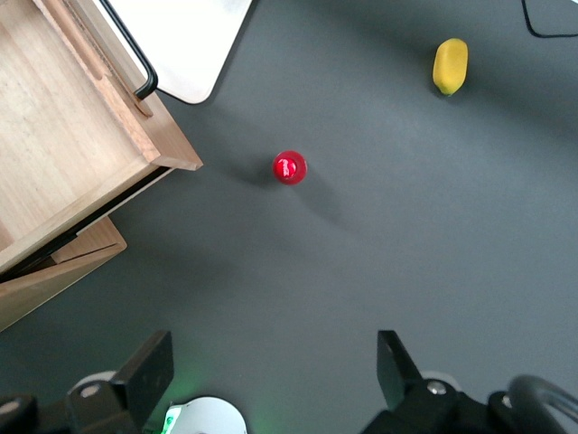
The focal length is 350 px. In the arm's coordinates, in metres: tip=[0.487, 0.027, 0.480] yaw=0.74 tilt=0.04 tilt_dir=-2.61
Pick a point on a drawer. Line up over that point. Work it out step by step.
Drawer: at (64, 136)
Spot straight below the gripper: (299, 213)
Offset right in the image ≈ -0.284 m
Offset up in the image ≈ 0.127 m
Image right, in the arm's axes = (cos(yaw), sin(yaw)) = (cos(0.74), sin(0.74)) = (0.738, 0.674)
Image up, in the arm's axes = (-sin(yaw), cos(yaw)) = (-0.674, 0.738)
Move = offset right × image right + offset up × image up = -0.284 × (0.738, 0.674) + 0.127 × (-0.674, 0.738) = (-0.295, -0.098) m
New position = tip + move = (0.487, 0.027) + (-0.295, -0.098) = (0.192, -0.071) m
Length of the move = √((-0.295)² + (-0.098)²) = 0.311 m
Lined up already (within 0.02 m)? 0.311 ≥ 0.02, so no
